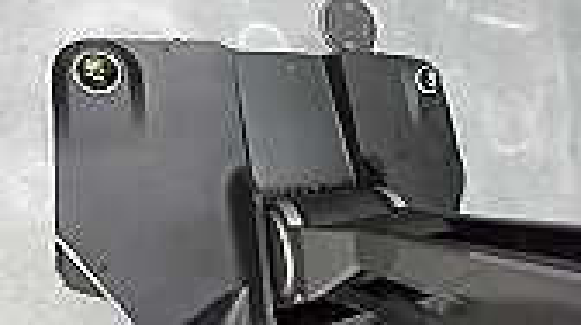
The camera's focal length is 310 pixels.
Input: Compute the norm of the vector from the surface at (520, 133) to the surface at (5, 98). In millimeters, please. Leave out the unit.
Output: 1500
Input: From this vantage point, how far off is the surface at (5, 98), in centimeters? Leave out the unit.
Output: 58.5
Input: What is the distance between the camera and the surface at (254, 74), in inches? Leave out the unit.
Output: 20.5
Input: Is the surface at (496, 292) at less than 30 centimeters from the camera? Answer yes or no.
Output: yes
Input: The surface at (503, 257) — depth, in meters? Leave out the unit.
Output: 0.181
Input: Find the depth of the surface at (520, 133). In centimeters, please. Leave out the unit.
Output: 116.2
